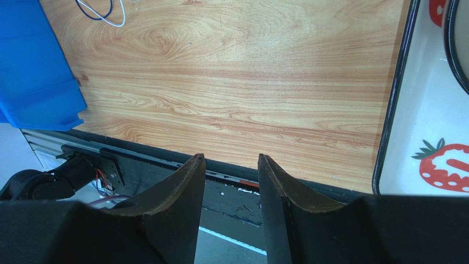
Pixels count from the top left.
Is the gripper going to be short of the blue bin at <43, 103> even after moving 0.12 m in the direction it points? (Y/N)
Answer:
Y
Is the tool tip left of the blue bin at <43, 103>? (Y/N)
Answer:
N
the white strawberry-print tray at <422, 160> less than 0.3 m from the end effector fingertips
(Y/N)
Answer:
Y
